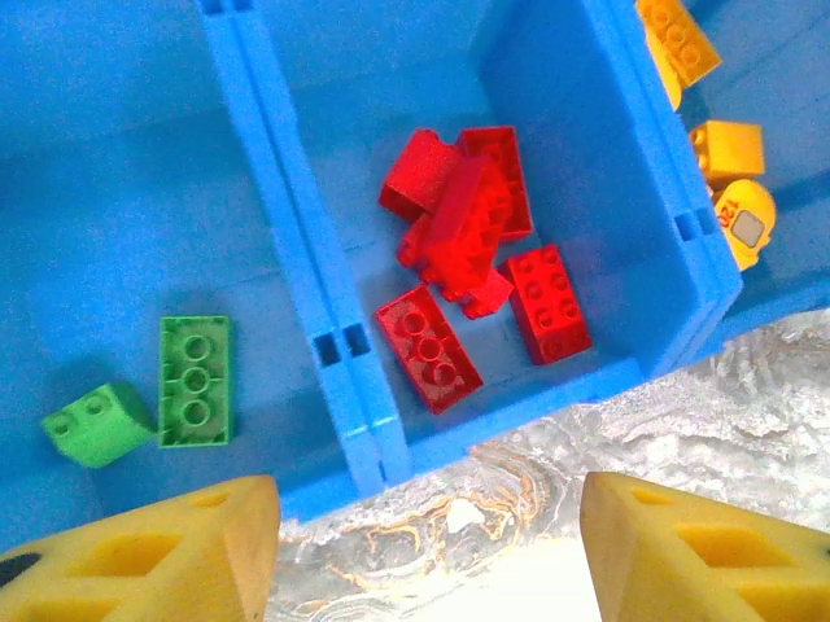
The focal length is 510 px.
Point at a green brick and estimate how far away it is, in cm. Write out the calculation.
Position in the image: (197, 420)
Edge pixels: (195, 316), (195, 446)
Size in the image = 446 − 316 = 130 px
Actual size ≈ 6.4 cm
Depth = focal length × actual size / size in the image = 510 × 6.4 / 130 = 25.1 cm
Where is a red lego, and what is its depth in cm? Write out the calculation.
Position in the image: (431, 353)
Edge pixels: (399, 299), (458, 400)
Size in the image = √((458 − 399)² + (400 − 299)²) = 117 px
Actual size ≈ 6.4 cm
Depth = focal length × actual size / size in the image = 510 × 6.4 / 117 = 27.9 cm
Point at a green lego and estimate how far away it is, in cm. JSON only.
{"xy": [101, 426], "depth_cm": 23.4}
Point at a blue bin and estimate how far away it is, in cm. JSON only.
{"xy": [200, 149], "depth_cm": 28.4}
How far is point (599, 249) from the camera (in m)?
0.26
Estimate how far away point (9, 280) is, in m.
0.25
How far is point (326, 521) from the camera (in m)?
0.28
